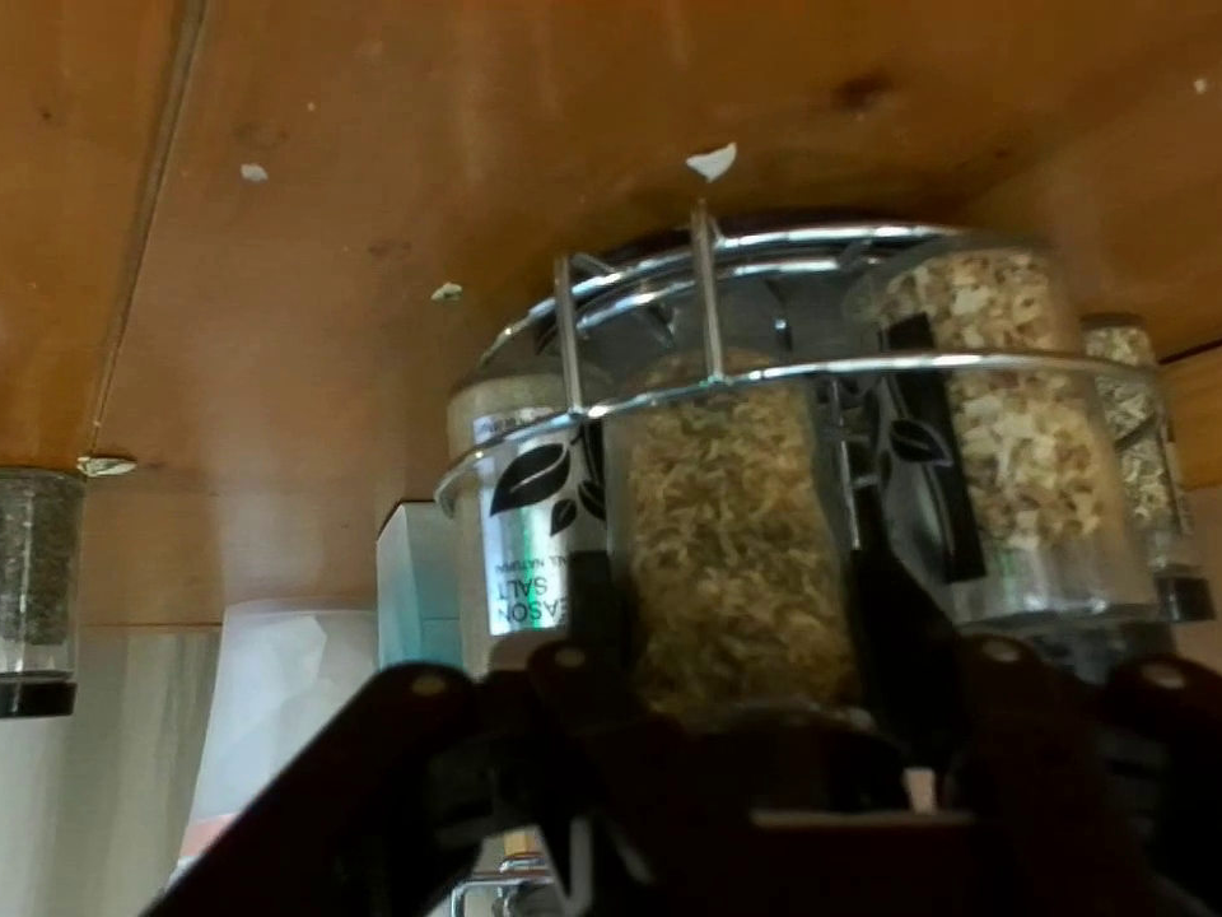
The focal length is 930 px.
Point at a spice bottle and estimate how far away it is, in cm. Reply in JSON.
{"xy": [19, 504], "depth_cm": 34.5}
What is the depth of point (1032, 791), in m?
0.089
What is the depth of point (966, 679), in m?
0.117
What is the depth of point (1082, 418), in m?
0.179
